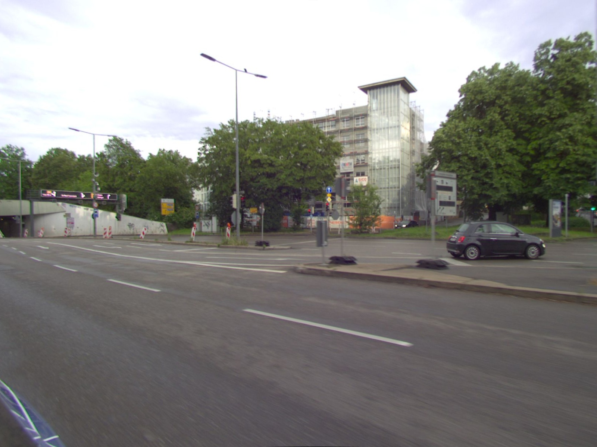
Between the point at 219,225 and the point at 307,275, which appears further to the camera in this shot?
the point at 219,225

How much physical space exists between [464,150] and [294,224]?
74.3ft

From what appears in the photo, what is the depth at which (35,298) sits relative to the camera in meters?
8.12

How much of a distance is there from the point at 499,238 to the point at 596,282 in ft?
21.8

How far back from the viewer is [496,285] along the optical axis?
707cm

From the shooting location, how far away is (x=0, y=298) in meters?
8.21

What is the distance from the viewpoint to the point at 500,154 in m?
32.9

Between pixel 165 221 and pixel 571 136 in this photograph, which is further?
pixel 165 221

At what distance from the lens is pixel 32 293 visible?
8.75 meters

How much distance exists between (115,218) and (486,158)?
59.0 metres

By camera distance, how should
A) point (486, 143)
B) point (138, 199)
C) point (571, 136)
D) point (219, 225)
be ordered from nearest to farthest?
point (571, 136) < point (486, 143) < point (219, 225) < point (138, 199)

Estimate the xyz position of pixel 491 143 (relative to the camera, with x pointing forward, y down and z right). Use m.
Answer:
(33.78, -7.23, 18.00)

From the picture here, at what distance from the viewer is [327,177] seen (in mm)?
44899

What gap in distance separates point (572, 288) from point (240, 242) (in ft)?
64.1

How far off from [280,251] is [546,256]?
508 inches

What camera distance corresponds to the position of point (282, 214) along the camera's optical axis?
47.6m

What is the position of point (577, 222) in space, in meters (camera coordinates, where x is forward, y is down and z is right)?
(48.07, -0.08, 37.32)

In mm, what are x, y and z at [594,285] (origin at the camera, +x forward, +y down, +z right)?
(6743, 1139, 5550)

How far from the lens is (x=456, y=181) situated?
2921 centimetres

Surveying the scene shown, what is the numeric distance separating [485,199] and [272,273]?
28693mm

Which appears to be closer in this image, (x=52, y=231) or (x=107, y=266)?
(x=107, y=266)

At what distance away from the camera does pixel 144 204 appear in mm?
68001

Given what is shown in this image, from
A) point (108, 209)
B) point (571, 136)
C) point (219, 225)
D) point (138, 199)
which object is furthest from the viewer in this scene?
point (108, 209)
